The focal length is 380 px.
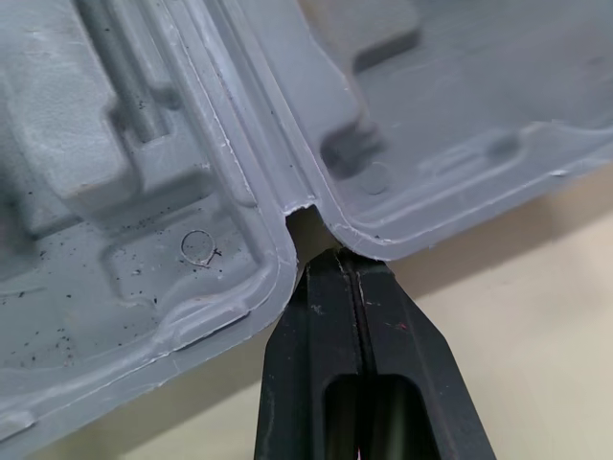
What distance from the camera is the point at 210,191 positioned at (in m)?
0.096

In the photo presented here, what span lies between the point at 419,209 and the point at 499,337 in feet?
0.148

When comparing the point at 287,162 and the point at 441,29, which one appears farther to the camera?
the point at 441,29

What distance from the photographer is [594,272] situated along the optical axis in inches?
4.16

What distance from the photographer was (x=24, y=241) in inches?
3.51

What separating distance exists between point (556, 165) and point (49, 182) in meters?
0.114

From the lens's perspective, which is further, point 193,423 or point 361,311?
point 193,423

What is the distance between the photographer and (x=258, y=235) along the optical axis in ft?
0.255

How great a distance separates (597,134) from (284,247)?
79 millimetres

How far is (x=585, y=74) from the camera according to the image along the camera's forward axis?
0.102 m

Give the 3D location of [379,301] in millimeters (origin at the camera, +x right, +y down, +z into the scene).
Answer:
(14, 13, 70)

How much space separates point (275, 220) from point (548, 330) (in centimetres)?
8.3

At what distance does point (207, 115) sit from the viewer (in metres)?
0.081

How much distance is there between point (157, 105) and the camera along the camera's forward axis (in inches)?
3.69

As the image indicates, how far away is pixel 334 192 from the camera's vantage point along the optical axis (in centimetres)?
8.4

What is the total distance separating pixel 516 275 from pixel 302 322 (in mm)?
66

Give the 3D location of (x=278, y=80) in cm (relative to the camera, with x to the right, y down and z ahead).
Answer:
(-0.6, -3.3, 8.4)

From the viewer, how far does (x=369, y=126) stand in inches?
3.61

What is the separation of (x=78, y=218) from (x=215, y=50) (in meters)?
0.049

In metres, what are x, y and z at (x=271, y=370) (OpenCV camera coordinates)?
(-0.006, 0.023, 0.062)

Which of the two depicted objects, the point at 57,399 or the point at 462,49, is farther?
the point at 462,49
